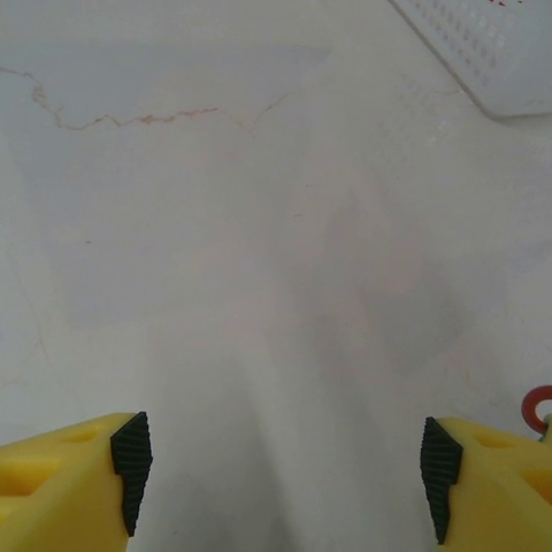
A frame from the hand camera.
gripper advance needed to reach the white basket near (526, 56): 220 millimetres
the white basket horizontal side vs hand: right
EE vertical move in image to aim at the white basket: up
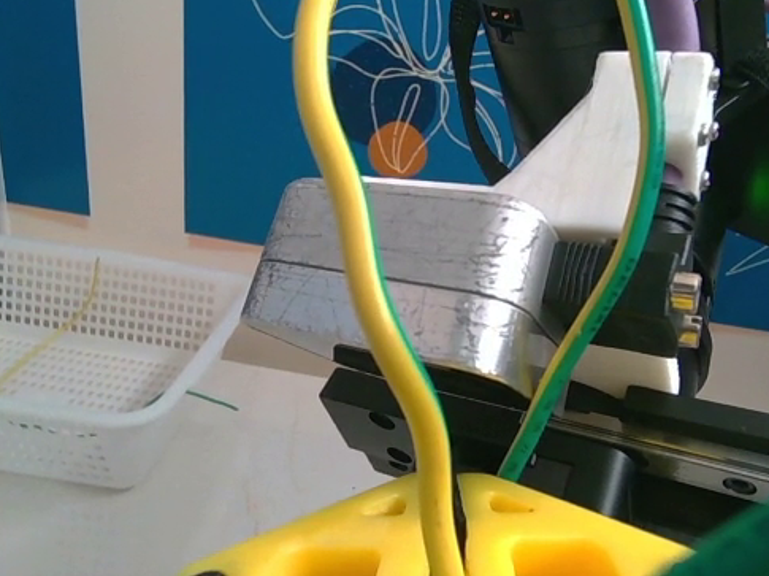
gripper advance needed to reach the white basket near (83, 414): 279 millimetres
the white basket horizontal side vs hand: left
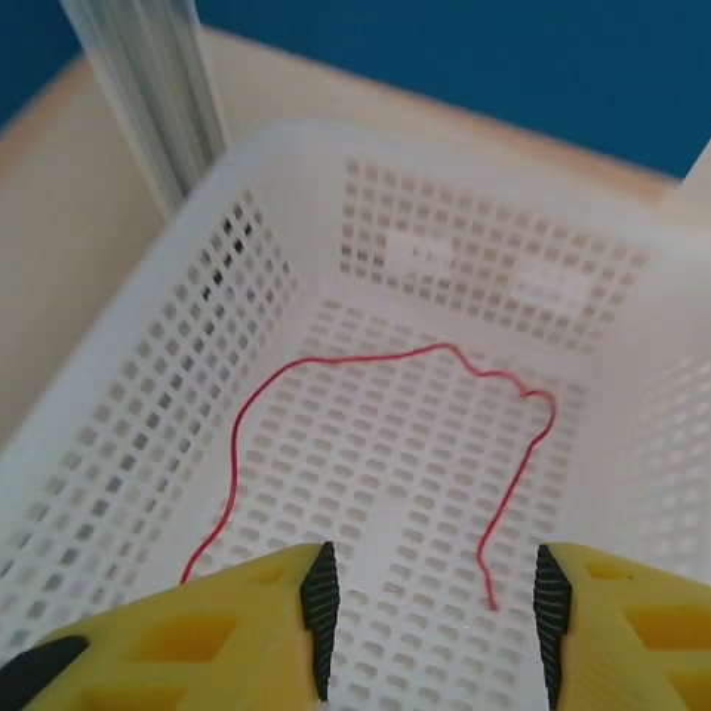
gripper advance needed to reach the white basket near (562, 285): 235 millimetres
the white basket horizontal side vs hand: right
